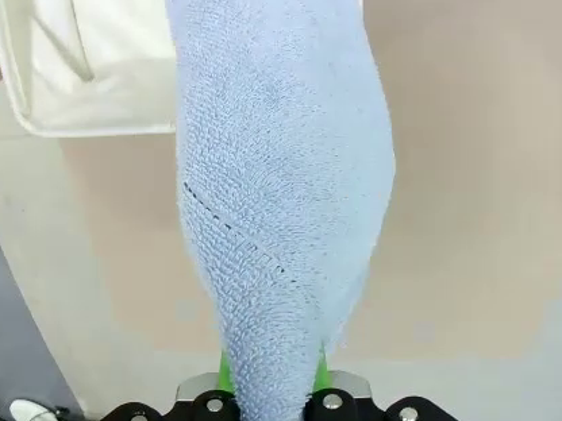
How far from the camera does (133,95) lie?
39.9 centimetres

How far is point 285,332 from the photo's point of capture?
0.381 feet

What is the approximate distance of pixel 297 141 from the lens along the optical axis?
131mm

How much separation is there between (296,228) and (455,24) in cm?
36.3

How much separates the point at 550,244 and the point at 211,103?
1.697 ft

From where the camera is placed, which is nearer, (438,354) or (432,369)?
(438,354)

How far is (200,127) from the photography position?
12.9 centimetres

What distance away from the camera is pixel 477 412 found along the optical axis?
6.698 ft

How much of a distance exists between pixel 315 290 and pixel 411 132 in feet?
1.230

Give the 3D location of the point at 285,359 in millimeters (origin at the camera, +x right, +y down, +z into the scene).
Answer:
(1, 36, 113)

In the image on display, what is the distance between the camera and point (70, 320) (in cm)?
197.0

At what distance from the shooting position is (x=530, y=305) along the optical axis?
22.34 inches

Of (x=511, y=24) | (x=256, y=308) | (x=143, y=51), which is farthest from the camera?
(x=143, y=51)

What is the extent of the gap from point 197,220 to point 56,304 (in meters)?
2.078

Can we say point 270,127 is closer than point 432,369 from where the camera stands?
Yes

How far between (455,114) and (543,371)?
1.895 m

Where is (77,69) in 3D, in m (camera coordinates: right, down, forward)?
(-0.194, -0.137, 0.430)

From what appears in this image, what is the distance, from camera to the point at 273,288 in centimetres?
11.9

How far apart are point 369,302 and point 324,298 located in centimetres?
48.0

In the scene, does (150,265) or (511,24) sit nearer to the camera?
(511,24)

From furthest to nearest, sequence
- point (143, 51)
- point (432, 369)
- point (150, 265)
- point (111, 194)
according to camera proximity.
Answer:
point (432, 369) > point (150, 265) > point (111, 194) > point (143, 51)

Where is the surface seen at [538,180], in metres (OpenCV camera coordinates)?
(0.276, -0.033, 0.476)

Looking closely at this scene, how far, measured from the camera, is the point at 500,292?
1.835 ft
